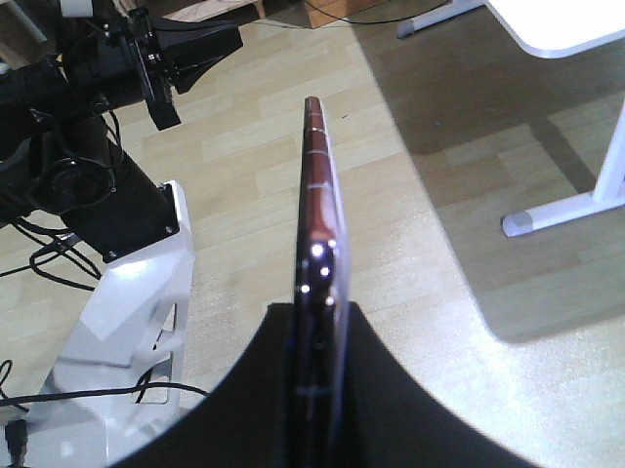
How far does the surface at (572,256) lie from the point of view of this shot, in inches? 47.3 inches
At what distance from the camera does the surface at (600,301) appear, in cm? 112.7 centimeters
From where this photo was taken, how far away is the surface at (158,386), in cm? 49.8 centimeters
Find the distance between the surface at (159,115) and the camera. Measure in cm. 40.2 centimeters
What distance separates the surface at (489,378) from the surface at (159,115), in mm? 975 millimeters
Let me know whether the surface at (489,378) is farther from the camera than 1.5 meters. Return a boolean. false
